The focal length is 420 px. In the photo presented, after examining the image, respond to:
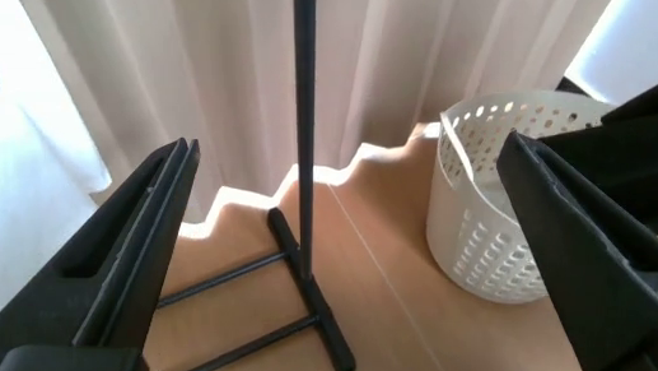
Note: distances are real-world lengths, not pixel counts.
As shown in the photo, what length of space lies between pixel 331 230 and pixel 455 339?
14.55 inches

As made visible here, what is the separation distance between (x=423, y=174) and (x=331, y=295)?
44.4 cm

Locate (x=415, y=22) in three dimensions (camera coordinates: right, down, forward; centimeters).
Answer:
(17.9, -33.9, 85.9)

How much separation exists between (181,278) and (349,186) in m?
0.48

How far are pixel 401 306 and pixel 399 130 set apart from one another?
464mm

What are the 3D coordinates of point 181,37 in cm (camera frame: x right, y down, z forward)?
(-24.5, -24.6, 67.8)

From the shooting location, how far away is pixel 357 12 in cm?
75.0

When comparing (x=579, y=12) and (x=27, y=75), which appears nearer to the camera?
(x=27, y=75)

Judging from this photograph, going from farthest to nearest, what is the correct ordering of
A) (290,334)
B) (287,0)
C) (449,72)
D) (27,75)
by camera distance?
(449,72) → (290,334) → (287,0) → (27,75)

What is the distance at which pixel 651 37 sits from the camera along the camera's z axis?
1.08 metres

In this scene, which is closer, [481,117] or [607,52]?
[481,117]

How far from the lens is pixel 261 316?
903 mm

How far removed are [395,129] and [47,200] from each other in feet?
2.77

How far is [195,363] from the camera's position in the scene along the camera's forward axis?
839mm

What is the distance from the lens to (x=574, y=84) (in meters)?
1.32

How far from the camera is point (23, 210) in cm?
45.8

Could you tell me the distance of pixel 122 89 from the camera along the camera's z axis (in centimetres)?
63.7

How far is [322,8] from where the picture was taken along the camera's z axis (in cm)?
74.3

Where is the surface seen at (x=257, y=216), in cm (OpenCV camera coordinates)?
(-18.1, 7.6, 106.2)

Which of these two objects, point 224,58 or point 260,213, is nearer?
point 224,58

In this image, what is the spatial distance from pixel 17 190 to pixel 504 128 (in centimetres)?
92.1

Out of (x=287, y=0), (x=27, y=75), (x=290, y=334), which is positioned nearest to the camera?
(x=27, y=75)

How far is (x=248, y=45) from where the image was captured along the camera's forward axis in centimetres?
68.1
